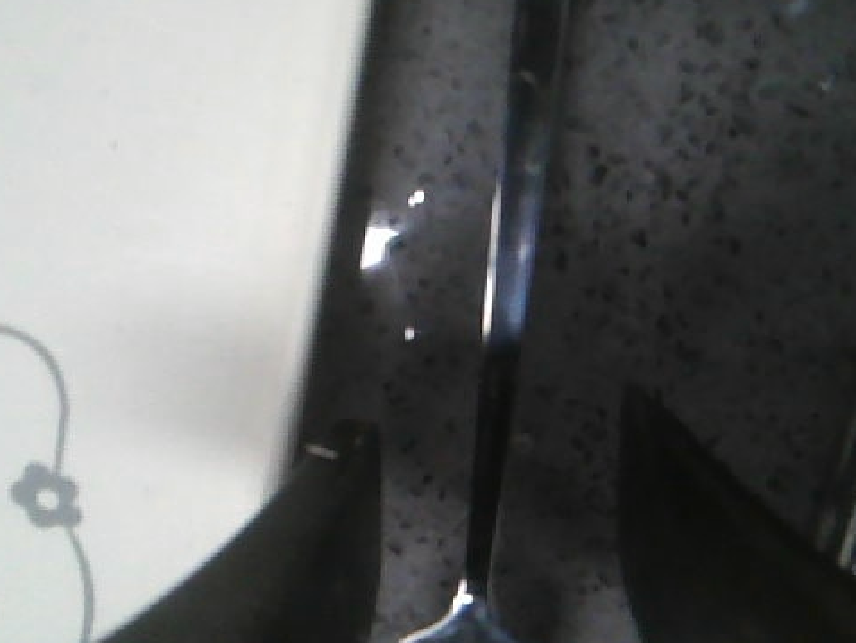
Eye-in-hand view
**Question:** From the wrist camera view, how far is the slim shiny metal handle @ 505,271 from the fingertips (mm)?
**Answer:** That's about 34 mm.

